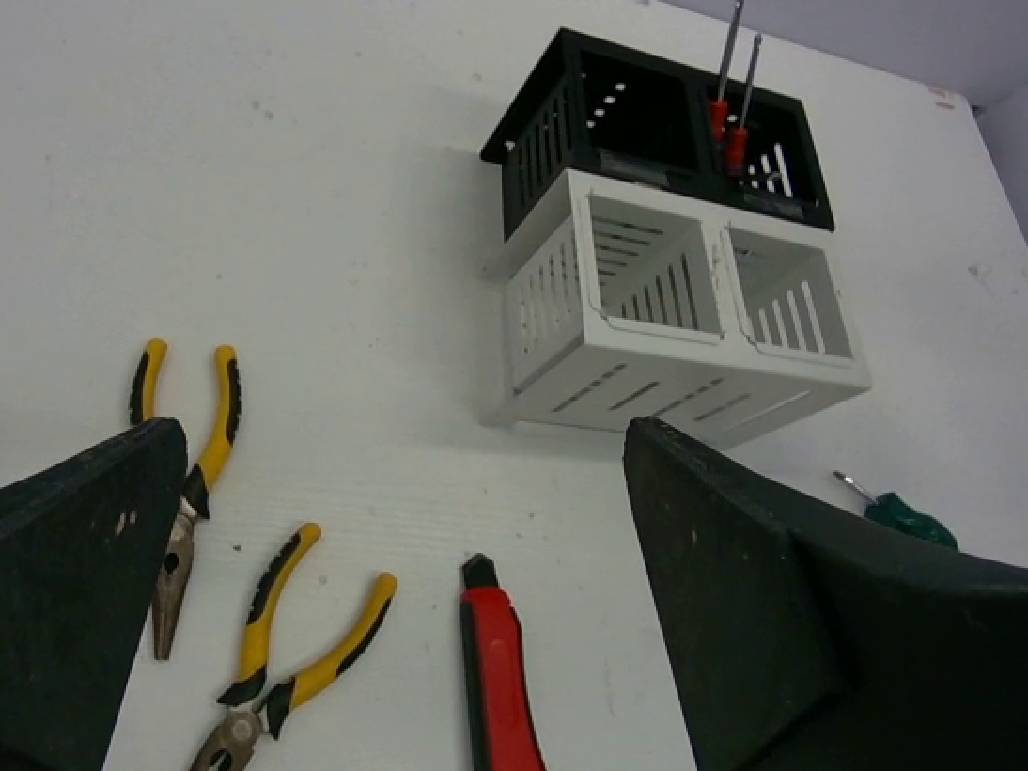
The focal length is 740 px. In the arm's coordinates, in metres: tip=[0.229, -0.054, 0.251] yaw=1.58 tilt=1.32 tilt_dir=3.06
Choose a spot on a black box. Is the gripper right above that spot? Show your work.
Black box: at (536, 145)
Spot straight below the gripper: (257, 582)
Offset right in the image ≈ 0.146 m
Offset up in the image ≈ 0.270 m
Image right, in the arm's axes = (cos(yaw), sin(yaw)) = (cos(1.58), sin(1.58)) = (-0.009, 1.000)
Image up, in the arm's axes = (-sin(yaw), cos(yaw)) = (-1.000, -0.009)
Move = offset right · image right + offset up · image up = 0.146 · (-0.009, 1.000) + 0.270 · (-1.000, -0.009) = (-0.271, 0.144) m
Target = tip + move = (0.229, -0.054) + (-0.271, 0.144) = (-0.042, 0.090) m
Length of the move = √((-0.271)² + 0.144²) = 0.307 m
Lined up (within 0.02 m)? 0.307 ≥ 0.02, so no
